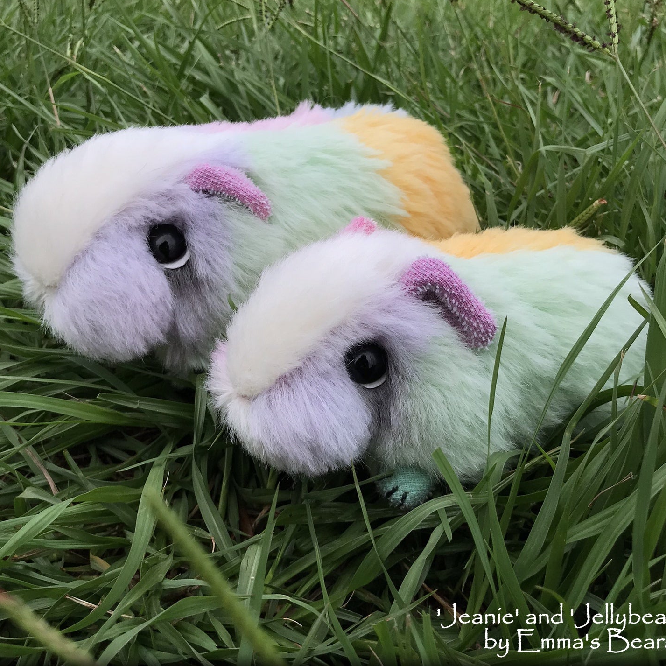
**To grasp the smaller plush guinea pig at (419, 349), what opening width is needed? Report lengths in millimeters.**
94 millimeters.

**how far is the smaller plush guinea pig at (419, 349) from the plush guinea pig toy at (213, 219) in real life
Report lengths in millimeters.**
104 millimeters.

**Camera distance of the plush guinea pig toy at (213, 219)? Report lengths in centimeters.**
36.4 centimeters.

